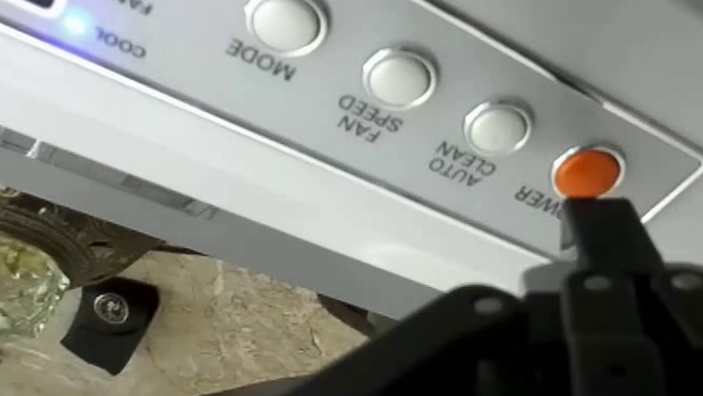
The real-world distance between the point at [212, 247] and the orange power button at [587, 170] is approximately 16.7 centimetres.
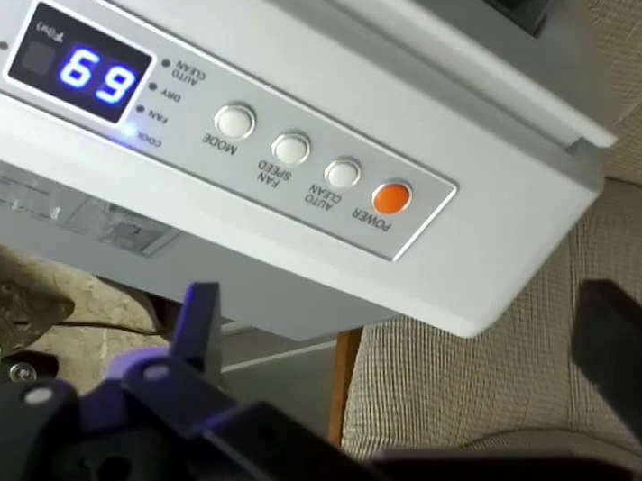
The real-world distance between the point at [180, 253] and the power button at [391, 198] is approximately 11.9 centimetres.
